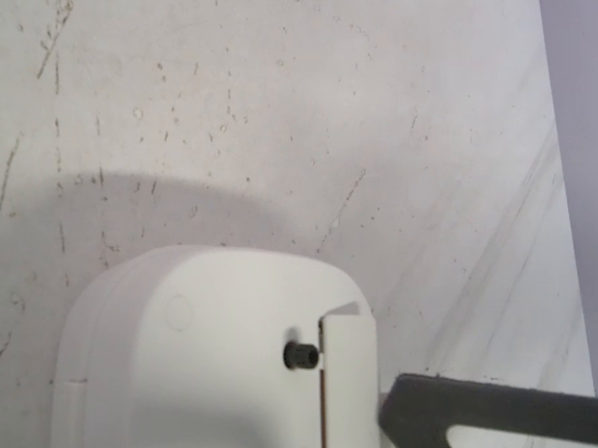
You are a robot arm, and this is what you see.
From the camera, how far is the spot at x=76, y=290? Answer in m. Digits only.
0.111
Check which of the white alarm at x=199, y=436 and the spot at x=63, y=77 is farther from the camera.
spot at x=63, y=77
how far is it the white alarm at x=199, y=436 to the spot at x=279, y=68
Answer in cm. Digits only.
14.2
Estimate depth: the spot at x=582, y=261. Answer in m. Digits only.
0.532
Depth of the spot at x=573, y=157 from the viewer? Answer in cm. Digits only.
53.4
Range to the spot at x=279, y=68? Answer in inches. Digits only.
7.5
